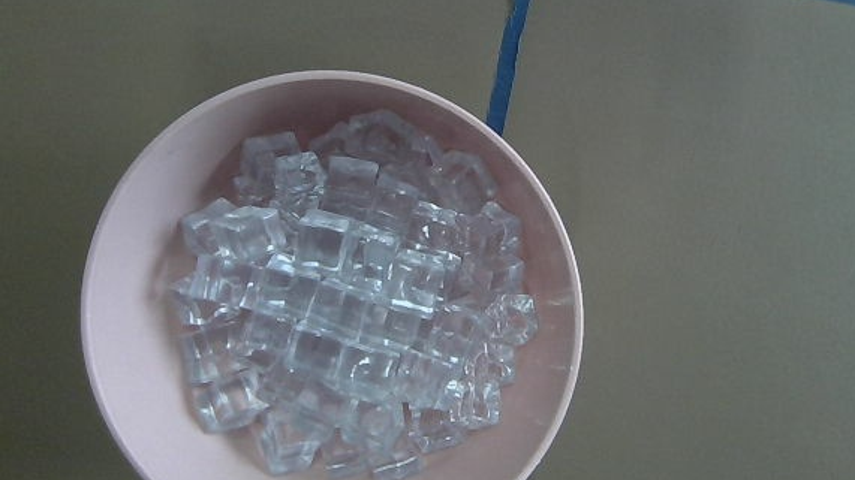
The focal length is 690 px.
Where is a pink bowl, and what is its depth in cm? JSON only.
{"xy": [207, 476], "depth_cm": 30.6}
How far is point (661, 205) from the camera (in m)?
0.370
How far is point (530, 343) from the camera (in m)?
0.327
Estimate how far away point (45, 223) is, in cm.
37.4
